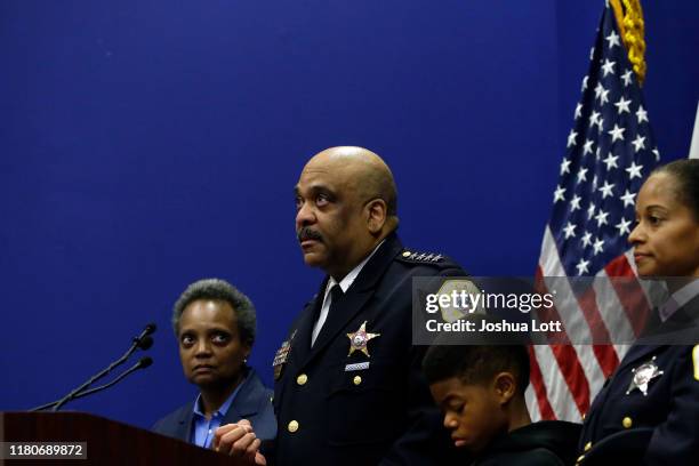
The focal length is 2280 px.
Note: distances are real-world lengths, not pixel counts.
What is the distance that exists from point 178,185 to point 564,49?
5.27 feet

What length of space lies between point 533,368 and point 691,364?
3.46m

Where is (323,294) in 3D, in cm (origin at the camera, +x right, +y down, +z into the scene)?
(-7, 16, 605)

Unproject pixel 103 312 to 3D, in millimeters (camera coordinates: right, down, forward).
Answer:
(-959, 309, 8867)

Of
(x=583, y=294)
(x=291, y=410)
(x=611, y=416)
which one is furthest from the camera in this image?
(x=583, y=294)

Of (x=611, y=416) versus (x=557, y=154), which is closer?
(x=611, y=416)

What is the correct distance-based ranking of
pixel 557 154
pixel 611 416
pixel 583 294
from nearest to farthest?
pixel 611 416 < pixel 583 294 < pixel 557 154

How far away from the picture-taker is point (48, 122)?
9148 millimetres

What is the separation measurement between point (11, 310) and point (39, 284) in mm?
145

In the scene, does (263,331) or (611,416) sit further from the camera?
(263,331)

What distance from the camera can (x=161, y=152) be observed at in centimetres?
903

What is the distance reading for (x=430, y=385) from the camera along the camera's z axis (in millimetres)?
4988

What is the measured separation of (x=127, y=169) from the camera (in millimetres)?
9023

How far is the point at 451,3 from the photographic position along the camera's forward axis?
899 centimetres

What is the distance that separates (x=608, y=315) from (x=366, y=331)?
5.61 ft

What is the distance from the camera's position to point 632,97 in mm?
7480

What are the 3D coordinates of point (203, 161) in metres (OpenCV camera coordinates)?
(-0.58, -0.28, 9.01)

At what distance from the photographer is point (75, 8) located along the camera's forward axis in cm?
925

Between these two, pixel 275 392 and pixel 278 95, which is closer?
pixel 275 392

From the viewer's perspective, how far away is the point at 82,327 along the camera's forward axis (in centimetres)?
887

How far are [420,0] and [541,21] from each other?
50 centimetres

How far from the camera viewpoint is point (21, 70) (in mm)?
9211

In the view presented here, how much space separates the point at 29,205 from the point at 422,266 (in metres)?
3.62
